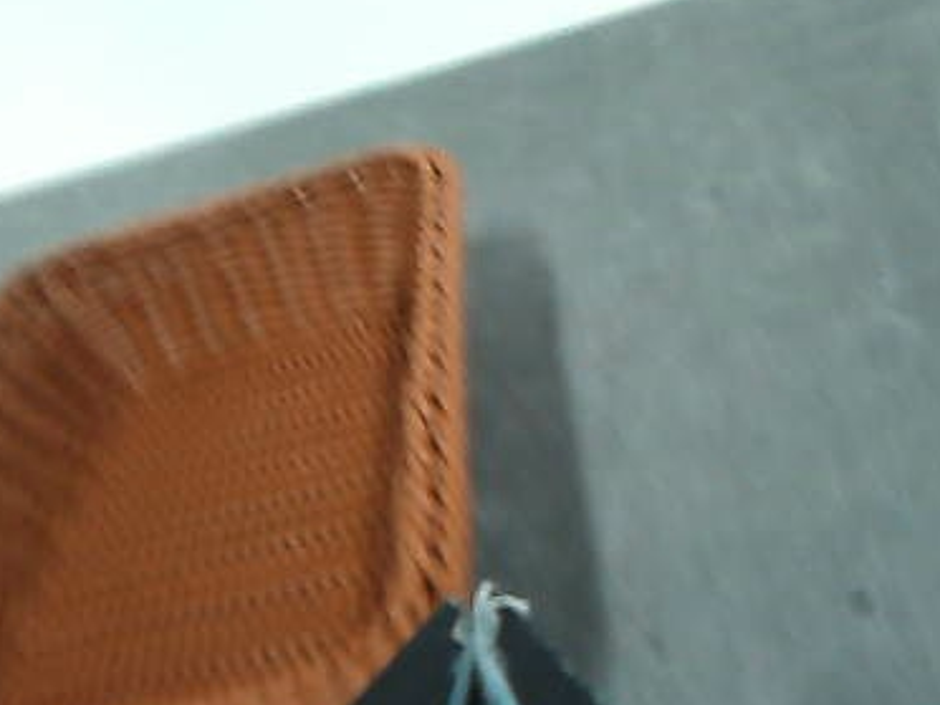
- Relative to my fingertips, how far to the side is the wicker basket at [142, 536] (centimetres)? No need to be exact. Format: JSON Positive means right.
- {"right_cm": -12}
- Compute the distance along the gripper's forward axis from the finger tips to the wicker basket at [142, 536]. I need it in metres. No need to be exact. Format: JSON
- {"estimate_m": 0.23}
